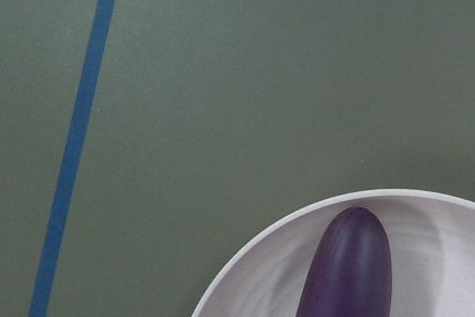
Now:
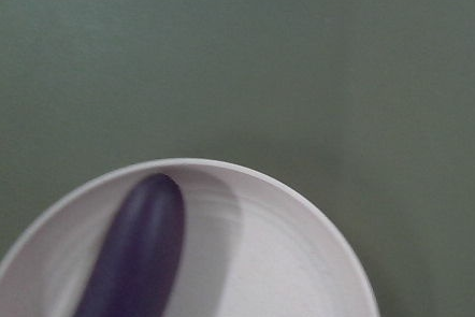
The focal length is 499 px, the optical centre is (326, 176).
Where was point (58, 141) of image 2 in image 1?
[223, 172]
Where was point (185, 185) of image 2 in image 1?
[383, 218]
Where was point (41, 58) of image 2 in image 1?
[194, 83]
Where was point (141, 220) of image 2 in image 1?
[349, 265]
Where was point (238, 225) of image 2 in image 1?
[439, 259]
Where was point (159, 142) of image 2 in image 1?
[335, 168]
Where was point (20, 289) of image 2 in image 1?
out of view
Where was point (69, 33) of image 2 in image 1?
[222, 53]
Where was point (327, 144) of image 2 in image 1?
out of view
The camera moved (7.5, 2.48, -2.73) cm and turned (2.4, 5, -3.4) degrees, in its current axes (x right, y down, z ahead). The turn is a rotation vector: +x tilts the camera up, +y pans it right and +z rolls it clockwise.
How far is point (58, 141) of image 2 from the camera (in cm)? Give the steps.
Same point in image 1: (223, 172)
Lens distortion: small
Without the rotation = (223, 172) rotated by (-2.4, -5, 3.4) degrees = (176, 185)
Shift in x = 176 − 58 = 118 px
Pixels from centre = 176 − 326 = -150 px
Depth = (focal length × move right − pixels from centre × move ahead) ÷ shift = (499 × 7.5 − (-150) × (-2.73)) ÷ 118 = (3742.5 − 409.5) ÷ 118 = 3333 ÷ 118 = 28.2 cm
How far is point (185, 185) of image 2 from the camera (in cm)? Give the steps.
Same point in image 1: (383, 218)
Lens distortion: small
Without the rotation = (383, 218) rotated by (-2.4, -5, 3.4) degrees = (336, 241)
Shift in x = 336 − 185 = 151 px
Pixels from centre = 336 − 326 = 10 px
Depth = (focal length × move right − pixels from centre × move ahead) ÷ shift = (499 × 7.5 − 10 × (-2.73)) ÷ 151 = (3742.5 − (-27.3)) ÷ 151 = 3769.8 ÷ 151 = 25.0 cm
